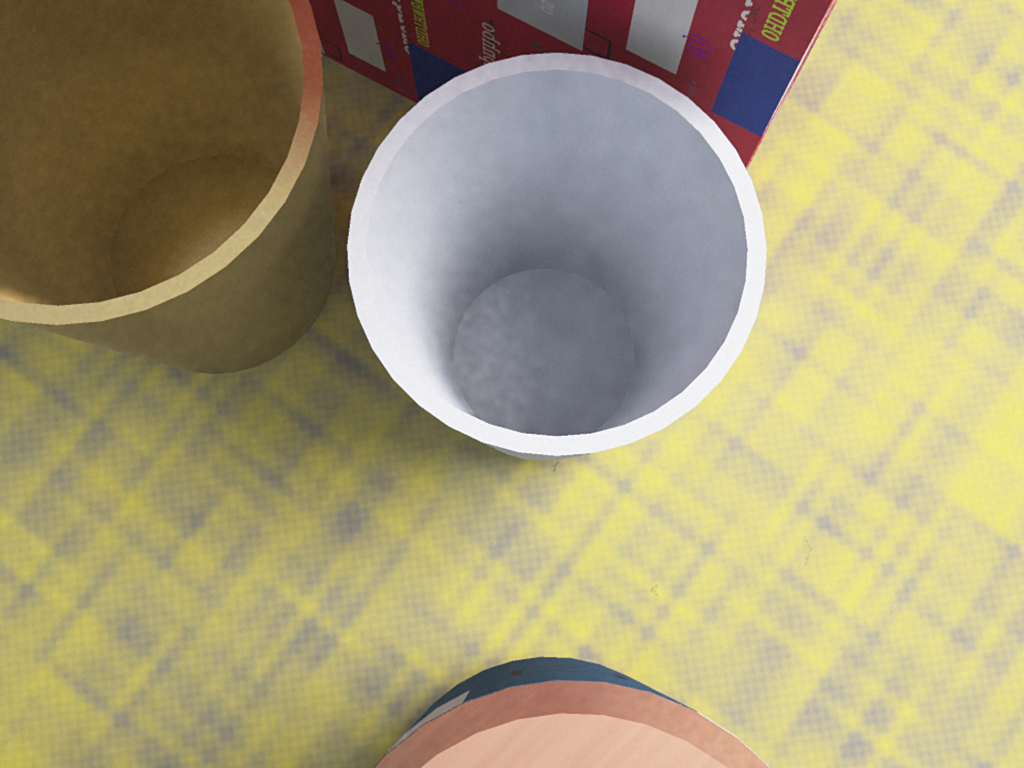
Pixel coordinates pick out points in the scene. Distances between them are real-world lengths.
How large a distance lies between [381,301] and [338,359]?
8.2 cm

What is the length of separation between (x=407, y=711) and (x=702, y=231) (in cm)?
12.5

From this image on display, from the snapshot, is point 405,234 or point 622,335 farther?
point 622,335

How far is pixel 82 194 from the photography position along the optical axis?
26.7 centimetres

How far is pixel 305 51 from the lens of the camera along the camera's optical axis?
0.193 metres

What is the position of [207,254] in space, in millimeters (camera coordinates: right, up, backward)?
(-71, 30, -283)

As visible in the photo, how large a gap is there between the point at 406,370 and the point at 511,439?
0.020m

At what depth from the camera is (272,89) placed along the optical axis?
24.4 cm

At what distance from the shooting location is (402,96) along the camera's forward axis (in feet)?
0.966

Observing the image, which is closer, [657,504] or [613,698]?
[613,698]

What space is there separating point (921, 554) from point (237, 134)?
0.597ft

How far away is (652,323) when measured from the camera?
260mm

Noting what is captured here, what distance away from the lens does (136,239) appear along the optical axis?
0.930ft

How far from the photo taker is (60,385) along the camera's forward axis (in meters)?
0.281

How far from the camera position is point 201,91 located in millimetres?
260

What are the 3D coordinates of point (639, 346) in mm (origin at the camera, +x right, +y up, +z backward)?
(29, 8, -273)

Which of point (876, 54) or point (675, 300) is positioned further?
point (876, 54)
